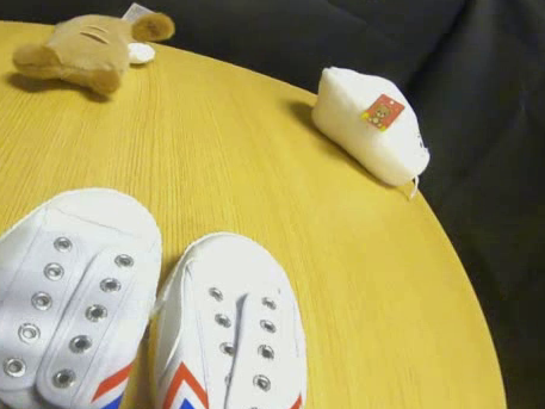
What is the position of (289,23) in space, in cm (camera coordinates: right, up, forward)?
(7.4, 41.3, 71.8)

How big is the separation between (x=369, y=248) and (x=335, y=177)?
120 mm

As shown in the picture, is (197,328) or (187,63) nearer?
(197,328)

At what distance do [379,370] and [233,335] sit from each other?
160 millimetres

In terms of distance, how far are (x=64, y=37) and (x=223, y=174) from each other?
0.782ft

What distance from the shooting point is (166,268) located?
23.5 centimetres

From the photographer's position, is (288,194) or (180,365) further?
(288,194)

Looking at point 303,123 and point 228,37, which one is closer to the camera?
point 303,123

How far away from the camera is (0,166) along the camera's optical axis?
0.782 feet

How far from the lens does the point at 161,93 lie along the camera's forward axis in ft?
1.437

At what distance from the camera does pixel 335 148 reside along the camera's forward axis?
1.801 ft

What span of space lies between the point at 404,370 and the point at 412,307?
0.267ft

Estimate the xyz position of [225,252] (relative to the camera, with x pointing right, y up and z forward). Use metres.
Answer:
(-0.025, -0.030, 0.212)

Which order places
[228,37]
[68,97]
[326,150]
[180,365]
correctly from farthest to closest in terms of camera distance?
[228,37]
[326,150]
[68,97]
[180,365]

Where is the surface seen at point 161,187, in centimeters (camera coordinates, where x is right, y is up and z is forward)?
(-8.6, 1.6, 29.8)

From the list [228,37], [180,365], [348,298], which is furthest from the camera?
[228,37]

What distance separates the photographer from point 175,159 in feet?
1.113

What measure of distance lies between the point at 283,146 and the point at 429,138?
1.793ft

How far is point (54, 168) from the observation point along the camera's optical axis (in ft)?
0.857

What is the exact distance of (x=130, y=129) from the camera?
0.348 metres

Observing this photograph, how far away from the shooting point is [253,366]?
16.1 centimetres

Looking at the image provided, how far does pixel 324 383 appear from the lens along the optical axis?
0.234 meters

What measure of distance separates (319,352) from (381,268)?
0.477 ft
